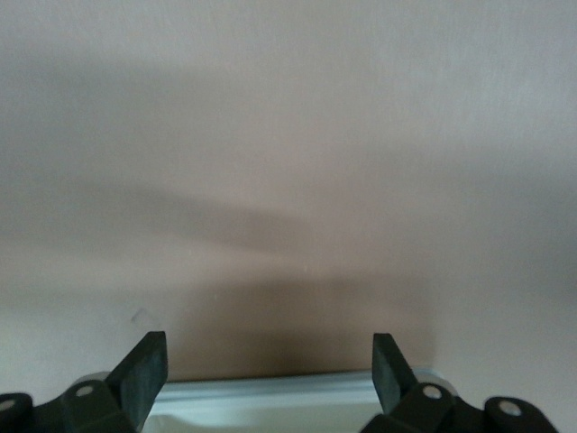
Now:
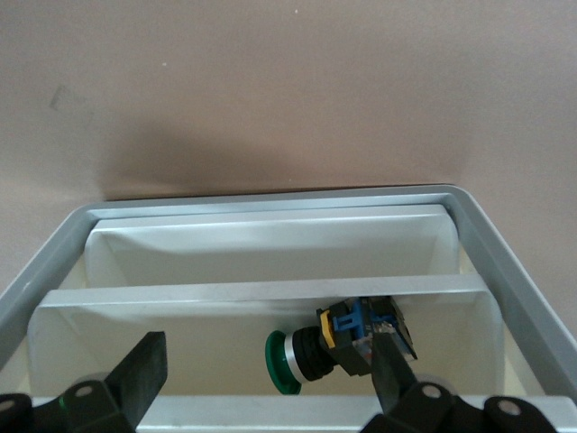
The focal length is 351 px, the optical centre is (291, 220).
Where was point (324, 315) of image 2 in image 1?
out of view
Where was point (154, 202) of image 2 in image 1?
[197, 384]
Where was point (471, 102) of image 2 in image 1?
[431, 314]
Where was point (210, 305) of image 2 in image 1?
out of view
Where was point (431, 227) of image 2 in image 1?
hidden
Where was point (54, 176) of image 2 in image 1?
hidden
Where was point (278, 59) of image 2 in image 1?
[292, 293]
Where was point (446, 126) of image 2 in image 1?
[415, 329]
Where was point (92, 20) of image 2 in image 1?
[170, 273]
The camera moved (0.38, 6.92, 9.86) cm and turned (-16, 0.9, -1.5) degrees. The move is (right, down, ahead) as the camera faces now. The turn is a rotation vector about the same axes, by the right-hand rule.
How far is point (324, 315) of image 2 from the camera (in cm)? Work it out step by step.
In image 1: out of view, so can't triangulate
Depth ≈ 18.6 cm
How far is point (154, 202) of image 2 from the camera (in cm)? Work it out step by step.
In image 1: (197, 384)
Lens distortion: small
Corrected for the turn = (197, 384) rotated by (16, -0.9, 1.5) degrees = (196, 274)
Disparity in y = 274 - 202 = 72 px
Pixels from centre = 274 - 220 = 54 px
Depth = (focal length · move down - pixels from centre · move ahead) / disparity = (351 · 6.92 - 54 · 9.86) / 72 = (2428.92 - 532.44) / 72 = 1896.48 / 72 = 26.3 cm
